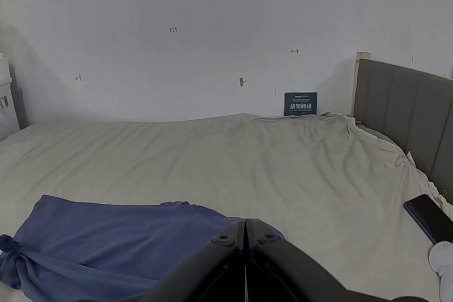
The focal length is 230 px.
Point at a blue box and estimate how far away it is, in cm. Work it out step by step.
Location: (298, 104)
Opposite edges: (285, 104), (317, 103)
Size in the image = sqrt((317 - 285)^2 + (104 - 103)^2) = 32 px
Physical size ≈ 17.7 cm
Depth = focal length * physical size / size in the image = 230 * 17.7 / 32 = 127.2 cm
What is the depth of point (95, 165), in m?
0.684
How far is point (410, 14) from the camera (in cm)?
102.9
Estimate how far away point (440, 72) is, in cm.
113.7
